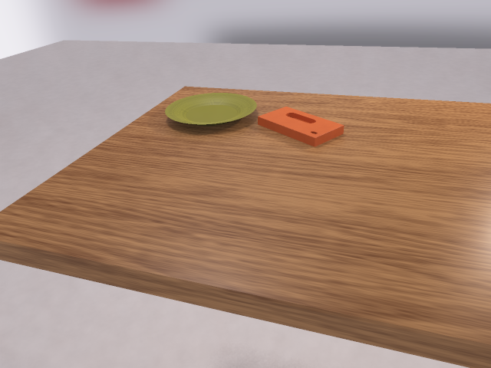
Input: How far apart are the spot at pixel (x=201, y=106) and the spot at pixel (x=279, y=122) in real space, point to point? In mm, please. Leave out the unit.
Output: 191
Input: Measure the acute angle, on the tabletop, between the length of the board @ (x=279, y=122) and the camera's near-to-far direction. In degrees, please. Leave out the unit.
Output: 39
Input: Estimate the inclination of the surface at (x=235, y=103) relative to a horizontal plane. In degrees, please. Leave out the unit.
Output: 22
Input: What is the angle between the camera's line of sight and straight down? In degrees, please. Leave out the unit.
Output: 60
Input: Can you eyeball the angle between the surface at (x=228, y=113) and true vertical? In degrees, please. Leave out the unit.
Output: 90
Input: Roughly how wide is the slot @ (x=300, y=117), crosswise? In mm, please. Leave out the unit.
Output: 19
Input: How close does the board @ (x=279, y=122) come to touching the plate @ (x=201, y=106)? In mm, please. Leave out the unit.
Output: 16
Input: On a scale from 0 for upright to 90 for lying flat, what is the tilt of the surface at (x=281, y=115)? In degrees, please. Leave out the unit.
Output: 90
